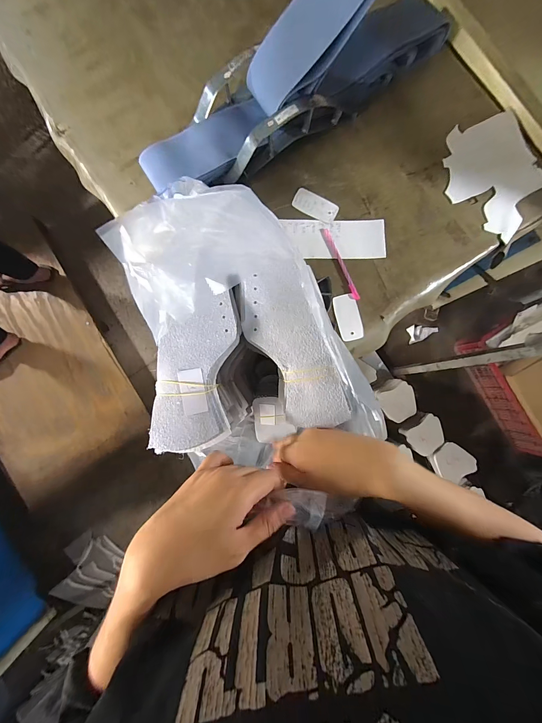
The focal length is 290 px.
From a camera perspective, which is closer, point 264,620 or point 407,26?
point 264,620

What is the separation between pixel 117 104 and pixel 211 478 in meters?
0.870

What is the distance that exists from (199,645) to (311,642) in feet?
0.272

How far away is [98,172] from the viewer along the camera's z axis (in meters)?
0.653

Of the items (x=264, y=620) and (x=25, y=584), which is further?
(x=25, y=584)

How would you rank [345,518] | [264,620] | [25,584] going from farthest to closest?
1. [25,584]
2. [345,518]
3. [264,620]

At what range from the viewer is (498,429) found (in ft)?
4.636

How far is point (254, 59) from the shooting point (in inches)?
23.41

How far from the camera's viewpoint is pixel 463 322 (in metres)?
1.506

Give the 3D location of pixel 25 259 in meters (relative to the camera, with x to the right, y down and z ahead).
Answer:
(-0.988, -0.410, 1.163)

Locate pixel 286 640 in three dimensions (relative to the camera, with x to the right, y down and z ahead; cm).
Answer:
(1.0, 18.6, 19.3)

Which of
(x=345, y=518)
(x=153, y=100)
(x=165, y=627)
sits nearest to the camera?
(x=165, y=627)

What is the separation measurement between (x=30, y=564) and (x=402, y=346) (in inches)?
74.15

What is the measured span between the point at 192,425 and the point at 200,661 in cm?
18.6

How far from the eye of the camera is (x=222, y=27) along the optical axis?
27.92 inches

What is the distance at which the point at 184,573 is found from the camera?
233 mm

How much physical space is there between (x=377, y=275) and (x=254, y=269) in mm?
427

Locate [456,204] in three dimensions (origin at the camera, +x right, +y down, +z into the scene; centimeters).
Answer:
(45.2, -38.2, 70.4)

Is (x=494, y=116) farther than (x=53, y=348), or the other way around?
(x=53, y=348)

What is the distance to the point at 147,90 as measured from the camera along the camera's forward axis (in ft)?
2.206

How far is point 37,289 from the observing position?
127.5 cm

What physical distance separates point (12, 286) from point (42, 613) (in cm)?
134.3

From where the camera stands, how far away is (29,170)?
1.528 metres
